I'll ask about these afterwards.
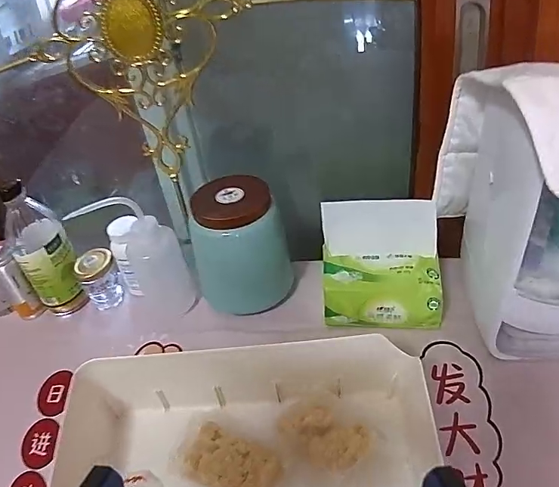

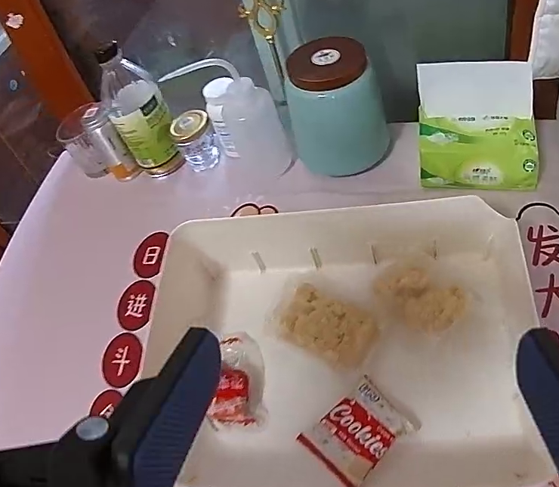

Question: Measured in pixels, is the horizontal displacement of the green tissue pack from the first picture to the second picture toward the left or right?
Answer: right

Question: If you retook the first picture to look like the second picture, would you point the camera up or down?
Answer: down

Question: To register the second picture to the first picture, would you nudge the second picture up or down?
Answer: down

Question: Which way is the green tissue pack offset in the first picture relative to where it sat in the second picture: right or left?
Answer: left

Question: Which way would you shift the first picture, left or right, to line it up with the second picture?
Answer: right

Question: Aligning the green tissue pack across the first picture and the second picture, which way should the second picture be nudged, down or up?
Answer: down

